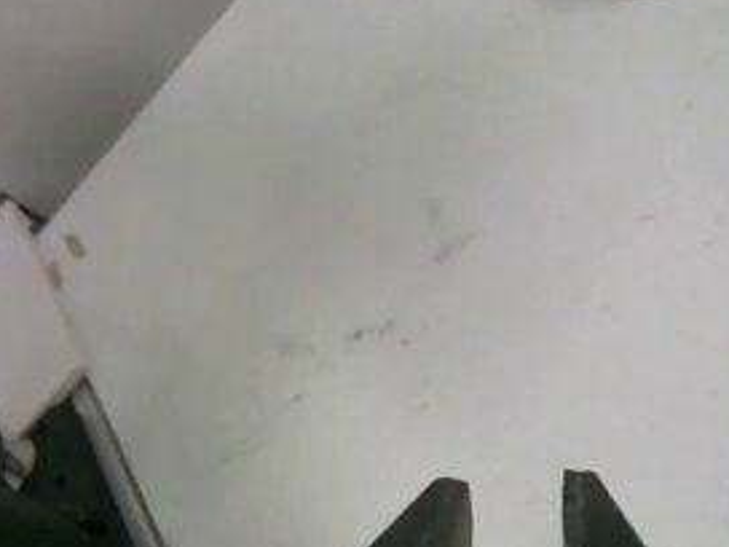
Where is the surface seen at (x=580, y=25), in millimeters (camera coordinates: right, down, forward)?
(86, -98, 418)

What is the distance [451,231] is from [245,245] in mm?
126

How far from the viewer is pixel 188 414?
46.6cm

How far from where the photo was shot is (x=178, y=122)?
0.60 metres

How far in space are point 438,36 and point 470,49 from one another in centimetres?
2.7

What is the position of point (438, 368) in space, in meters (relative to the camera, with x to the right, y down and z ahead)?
(0.027, 0.034, 0.379)

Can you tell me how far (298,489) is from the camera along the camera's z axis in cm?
39.6

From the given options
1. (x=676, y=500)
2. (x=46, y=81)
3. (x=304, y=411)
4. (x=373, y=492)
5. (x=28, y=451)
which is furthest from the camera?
(x=46, y=81)

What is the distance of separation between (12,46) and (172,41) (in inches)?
3.59

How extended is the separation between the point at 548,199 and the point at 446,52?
0.11 meters

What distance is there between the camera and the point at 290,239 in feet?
1.57

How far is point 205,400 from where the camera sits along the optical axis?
1.522 ft

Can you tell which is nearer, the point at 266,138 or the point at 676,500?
the point at 676,500

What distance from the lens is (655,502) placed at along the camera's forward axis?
29.2 centimetres

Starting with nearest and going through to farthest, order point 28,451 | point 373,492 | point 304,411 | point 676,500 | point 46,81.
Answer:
point 676,500 → point 373,492 → point 304,411 → point 28,451 → point 46,81

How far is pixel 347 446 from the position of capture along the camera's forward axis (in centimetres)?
39.1

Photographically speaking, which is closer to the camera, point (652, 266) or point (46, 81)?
point (652, 266)

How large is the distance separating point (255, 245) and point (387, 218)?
79 millimetres

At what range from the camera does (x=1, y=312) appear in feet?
2.02

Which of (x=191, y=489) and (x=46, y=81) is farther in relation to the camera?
(x=46, y=81)

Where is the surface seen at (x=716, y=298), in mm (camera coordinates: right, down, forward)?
(108, 7, 312)

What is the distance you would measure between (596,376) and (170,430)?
212 millimetres

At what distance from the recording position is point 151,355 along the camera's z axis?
50.8 cm
